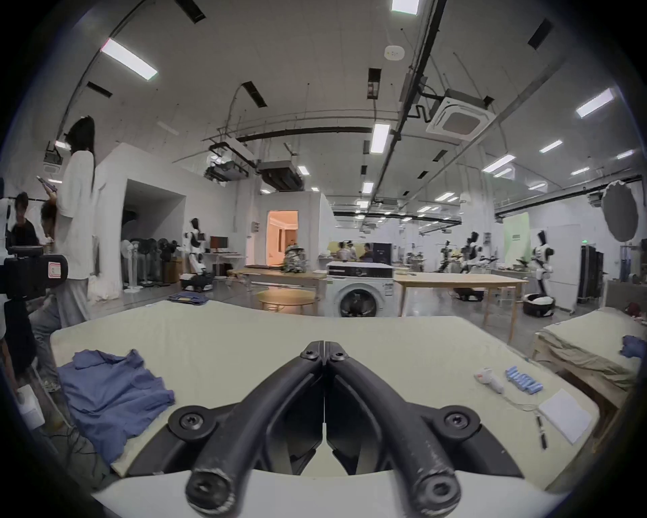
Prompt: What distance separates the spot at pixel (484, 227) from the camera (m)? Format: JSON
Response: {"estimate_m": 5.06}

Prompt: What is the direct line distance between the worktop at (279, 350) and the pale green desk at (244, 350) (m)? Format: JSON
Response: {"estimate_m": 0.14}

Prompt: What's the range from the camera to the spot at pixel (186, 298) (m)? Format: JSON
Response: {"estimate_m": 1.09}

